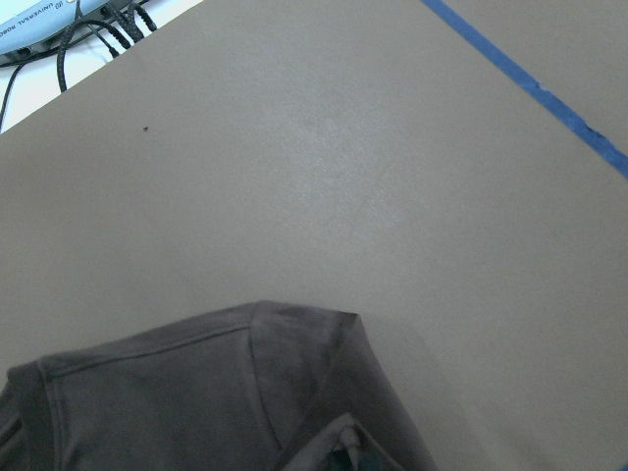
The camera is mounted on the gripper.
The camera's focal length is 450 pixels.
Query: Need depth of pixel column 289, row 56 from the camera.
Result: I'd say 12.9 inches.
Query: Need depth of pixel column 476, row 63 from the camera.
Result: I'd say 11.6 inches.
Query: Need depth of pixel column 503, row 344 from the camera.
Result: I'd say 9.0 inches.
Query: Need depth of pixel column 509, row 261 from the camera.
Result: I'd say 9.6 inches.
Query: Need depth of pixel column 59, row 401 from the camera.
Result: I'd say 10.3 inches.
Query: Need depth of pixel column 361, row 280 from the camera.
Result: I'd say 10.0 inches.
